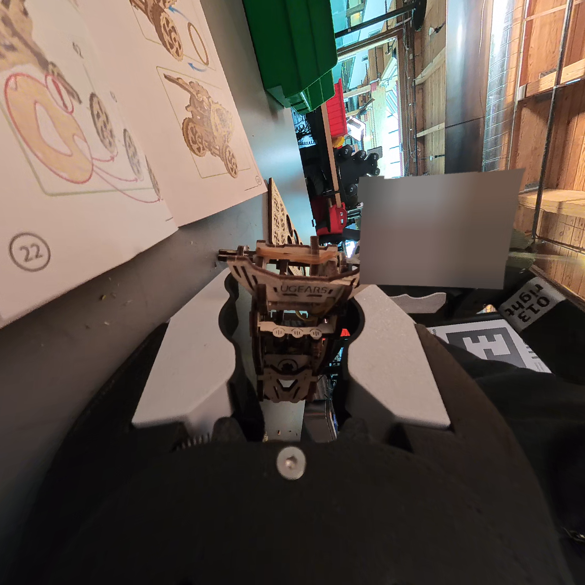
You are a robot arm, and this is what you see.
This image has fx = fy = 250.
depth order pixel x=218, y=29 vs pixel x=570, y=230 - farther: pixel x=570, y=230
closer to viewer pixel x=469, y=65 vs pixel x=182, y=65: pixel x=182, y=65
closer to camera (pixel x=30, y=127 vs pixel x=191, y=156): pixel x=30, y=127
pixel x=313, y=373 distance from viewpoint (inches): 5.6
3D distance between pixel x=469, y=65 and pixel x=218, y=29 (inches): 176.3
